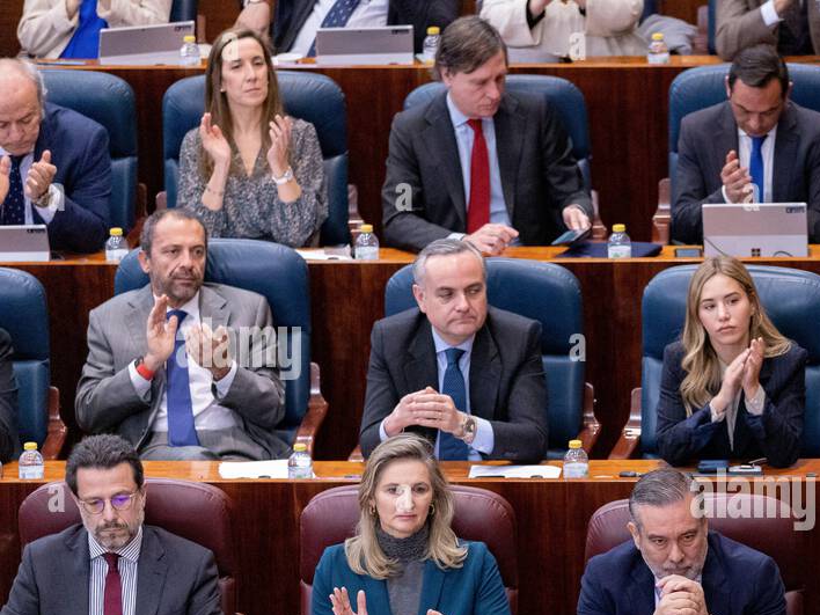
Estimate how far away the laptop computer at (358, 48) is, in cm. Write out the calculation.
Edges: (314, 47), (414, 44)
Real size ≈ 24.8 cm
Size in pixels = √((414 - 314)² + (47 - 44)²) = 100 px
Focal length ≈ 4510 px
Distance from the camera = focal length · real size / size in pixels = 4510 · 24.8 / 100 = 1118.5 cm
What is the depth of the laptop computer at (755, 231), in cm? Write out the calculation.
Edges: (702, 232), (808, 230)
Real size ≈ 22.4 cm
Size in pixels = √((808 - 702)² + (232 - 230)²) = 106 px
Distance from the camera = focal length · real size / size in pixels = 4510 · 22.4 / 106 = 953.1 cm
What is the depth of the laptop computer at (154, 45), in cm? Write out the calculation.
Edges: (99, 48), (198, 45)
Real size ≈ 24.6 cm
Size in pixels = √((198 - 99)² + (48 - 45)²) = 99 px
Distance from the camera = focal length · real size / size in pixels = 4510 · 24.6 / 99 = 1120.7 cm
